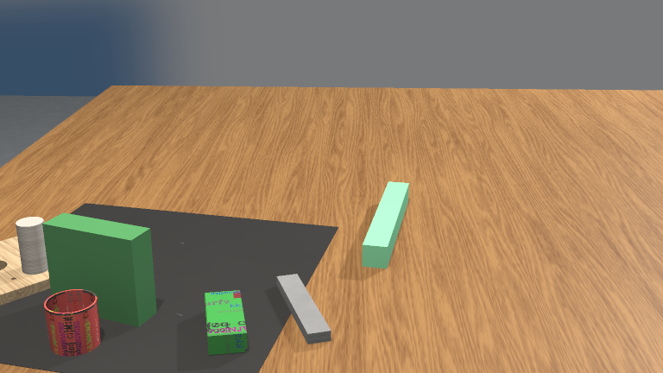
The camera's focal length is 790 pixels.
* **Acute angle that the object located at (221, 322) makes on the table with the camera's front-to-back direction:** 11 degrees
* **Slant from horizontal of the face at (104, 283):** 90 degrees
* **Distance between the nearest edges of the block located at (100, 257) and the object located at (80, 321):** 0.020 m
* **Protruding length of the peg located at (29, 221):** 0.045 m
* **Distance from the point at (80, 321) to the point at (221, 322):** 0.101 m
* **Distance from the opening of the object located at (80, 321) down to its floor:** 0.032 m
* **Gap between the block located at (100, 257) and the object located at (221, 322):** 0.039 m
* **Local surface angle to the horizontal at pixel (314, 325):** 0 degrees
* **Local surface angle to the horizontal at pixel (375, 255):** 90 degrees
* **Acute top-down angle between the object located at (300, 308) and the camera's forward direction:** 17 degrees
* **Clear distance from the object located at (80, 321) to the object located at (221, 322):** 0.079 m
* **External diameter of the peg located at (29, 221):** 0.023 m
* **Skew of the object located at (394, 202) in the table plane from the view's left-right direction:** 78 degrees
